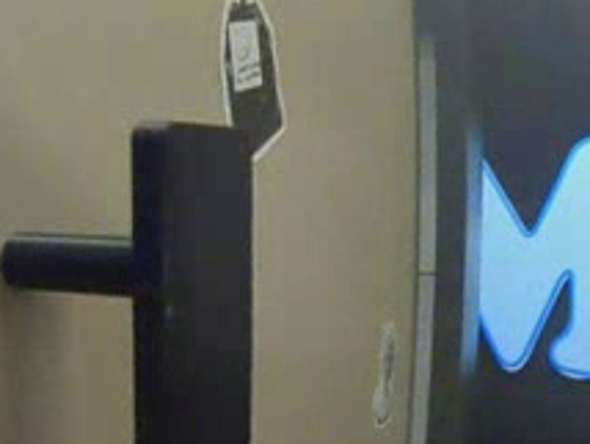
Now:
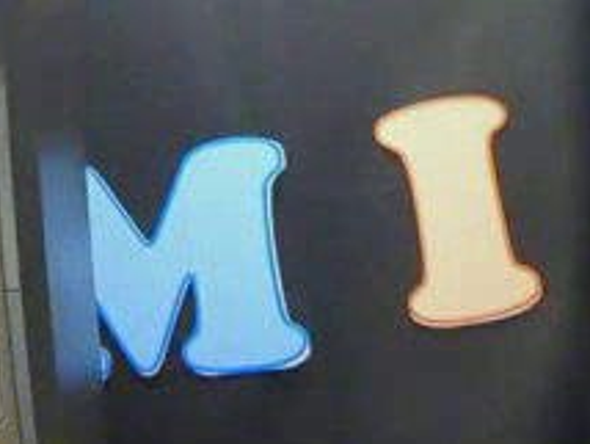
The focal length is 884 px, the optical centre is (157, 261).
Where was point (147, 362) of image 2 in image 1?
[513, 359]
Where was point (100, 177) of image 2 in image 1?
[488, 163]
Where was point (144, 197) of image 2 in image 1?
[529, 187]
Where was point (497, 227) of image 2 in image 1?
out of view
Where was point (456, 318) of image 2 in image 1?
out of view
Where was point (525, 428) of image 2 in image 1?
out of view
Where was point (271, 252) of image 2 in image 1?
out of view
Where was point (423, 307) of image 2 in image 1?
out of view
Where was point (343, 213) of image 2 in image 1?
out of view
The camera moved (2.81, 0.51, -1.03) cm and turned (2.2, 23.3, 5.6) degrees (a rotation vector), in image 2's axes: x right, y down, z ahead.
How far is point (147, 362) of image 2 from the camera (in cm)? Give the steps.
In image 1: (513, 359)
Lens distortion: too large to triangulate
Depth ≈ 92.5 cm
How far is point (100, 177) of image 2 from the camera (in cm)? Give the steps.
In image 1: (488, 163)
Lens distortion: too large to triangulate
Depth ≈ 95.5 cm
